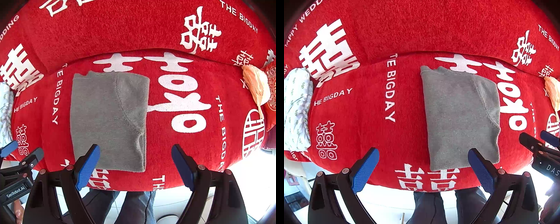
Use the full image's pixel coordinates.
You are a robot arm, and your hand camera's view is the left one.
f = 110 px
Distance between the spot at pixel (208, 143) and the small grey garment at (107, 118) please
32.6 centimeters
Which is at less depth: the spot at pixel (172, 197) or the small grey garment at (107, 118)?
The small grey garment at (107, 118)
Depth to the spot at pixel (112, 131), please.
26.0 centimeters
